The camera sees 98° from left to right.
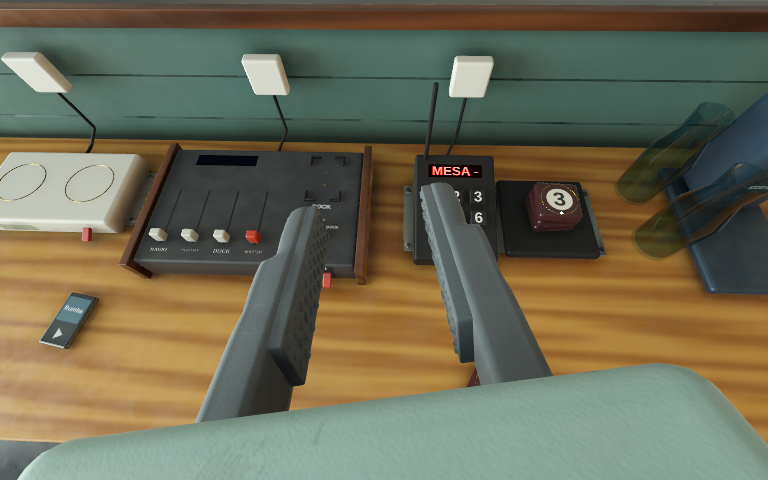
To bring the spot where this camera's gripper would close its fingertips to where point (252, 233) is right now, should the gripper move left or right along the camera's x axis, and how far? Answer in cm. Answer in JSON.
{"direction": "left", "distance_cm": 21.5}

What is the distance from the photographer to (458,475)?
33 mm

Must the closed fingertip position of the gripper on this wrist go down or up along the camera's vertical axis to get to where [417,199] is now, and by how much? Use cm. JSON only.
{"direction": "up", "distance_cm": 5.7}

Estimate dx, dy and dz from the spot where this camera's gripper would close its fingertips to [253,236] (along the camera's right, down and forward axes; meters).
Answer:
(-0.212, 0.012, 0.423)

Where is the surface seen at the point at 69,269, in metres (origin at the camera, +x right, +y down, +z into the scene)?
(-0.588, 0.055, 0.627)

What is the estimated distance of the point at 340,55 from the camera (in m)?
0.60

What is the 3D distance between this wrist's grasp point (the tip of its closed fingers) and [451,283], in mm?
67

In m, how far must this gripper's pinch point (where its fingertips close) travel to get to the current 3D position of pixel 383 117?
0.64

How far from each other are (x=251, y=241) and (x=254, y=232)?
2.0cm

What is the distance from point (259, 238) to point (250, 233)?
0.02m

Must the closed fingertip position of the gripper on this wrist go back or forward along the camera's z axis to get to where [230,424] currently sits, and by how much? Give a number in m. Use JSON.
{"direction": "back", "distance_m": 0.091}

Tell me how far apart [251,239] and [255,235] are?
0.039ft

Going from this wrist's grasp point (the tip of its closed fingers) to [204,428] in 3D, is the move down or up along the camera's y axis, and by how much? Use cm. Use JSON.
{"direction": "down", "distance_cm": 4.2}

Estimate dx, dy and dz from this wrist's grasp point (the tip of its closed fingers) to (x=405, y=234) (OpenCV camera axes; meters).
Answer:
(0.046, 0.007, 0.513)

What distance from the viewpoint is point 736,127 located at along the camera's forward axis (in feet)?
1.83

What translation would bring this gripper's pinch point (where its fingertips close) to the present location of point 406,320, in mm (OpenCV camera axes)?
(43, 156, 440)

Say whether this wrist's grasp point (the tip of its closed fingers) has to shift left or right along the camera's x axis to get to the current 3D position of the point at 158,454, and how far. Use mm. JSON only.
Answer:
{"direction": "left", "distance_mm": 23}

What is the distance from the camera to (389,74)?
2.053 feet

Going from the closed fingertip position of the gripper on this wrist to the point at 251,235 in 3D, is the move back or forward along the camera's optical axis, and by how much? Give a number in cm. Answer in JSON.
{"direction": "forward", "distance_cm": 42.3}

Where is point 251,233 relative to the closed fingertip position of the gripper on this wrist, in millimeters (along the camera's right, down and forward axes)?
(-217, 7, 425)
